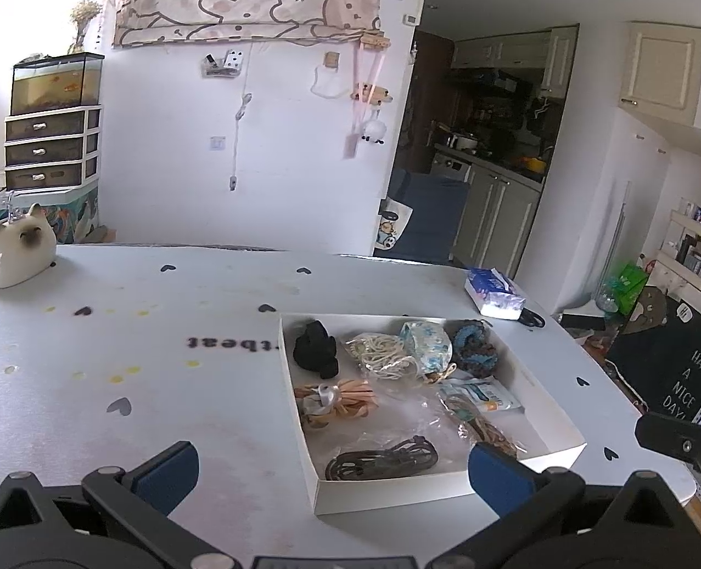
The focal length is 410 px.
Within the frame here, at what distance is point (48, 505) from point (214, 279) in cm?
65.9

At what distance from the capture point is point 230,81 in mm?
1338

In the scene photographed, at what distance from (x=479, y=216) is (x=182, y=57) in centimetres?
224.5

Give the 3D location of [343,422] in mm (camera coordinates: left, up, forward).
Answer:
(7, -149, 425)

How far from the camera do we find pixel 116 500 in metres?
0.068

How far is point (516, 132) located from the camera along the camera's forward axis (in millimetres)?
3083

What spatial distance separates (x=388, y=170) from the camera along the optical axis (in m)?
1.639

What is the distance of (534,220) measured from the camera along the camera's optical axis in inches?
89.07

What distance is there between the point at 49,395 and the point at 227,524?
0.880 feet

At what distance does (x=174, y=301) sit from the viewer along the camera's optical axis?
23.61 inches

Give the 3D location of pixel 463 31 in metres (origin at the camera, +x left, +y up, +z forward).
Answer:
(-0.947, 2.176, 2.890)

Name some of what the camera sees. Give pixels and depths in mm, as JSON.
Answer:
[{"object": "table", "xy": [87, 388], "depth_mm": 390}, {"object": "shallow white box", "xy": [389, 489], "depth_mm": 318}, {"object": "white cat figurine", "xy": [13, 255], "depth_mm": 536}]

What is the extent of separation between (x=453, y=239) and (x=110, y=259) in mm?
1539

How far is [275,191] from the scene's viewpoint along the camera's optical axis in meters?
1.568

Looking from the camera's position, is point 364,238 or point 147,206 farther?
point 364,238

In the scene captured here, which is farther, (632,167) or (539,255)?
(539,255)

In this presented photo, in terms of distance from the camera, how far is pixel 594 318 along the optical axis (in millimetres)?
1867

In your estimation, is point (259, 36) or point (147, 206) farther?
point (147, 206)
